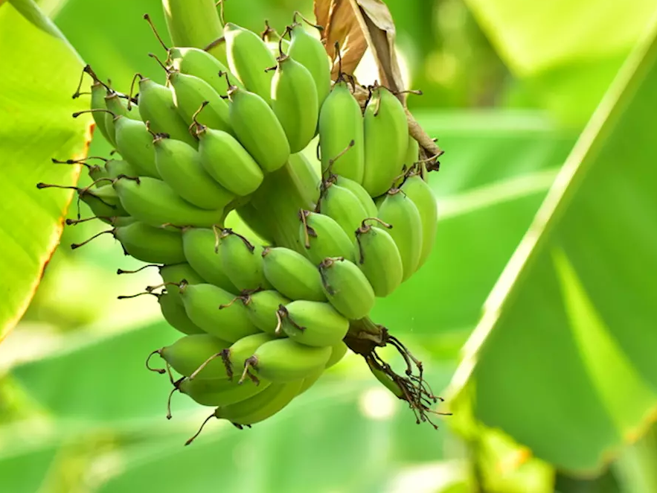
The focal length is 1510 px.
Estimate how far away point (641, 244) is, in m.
2.594
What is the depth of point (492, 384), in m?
2.524
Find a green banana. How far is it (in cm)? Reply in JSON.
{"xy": [384, 141], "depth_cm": 137.2}
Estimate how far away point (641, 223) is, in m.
2.602
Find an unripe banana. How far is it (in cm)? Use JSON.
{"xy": [161, 203], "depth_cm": 132.5}
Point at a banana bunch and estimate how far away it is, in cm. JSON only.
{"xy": [272, 196], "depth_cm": 137.3}
